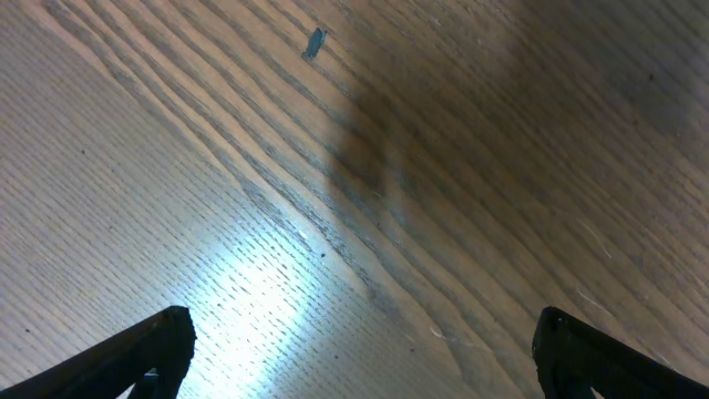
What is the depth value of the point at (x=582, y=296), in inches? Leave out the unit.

6.9

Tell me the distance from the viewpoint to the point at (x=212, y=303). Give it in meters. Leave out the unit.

0.183

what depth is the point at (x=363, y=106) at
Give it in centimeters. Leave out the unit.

16.7

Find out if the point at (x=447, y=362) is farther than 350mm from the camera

no

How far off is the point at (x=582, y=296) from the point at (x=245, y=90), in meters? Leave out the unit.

0.190

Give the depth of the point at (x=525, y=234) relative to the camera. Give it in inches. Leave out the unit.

6.7

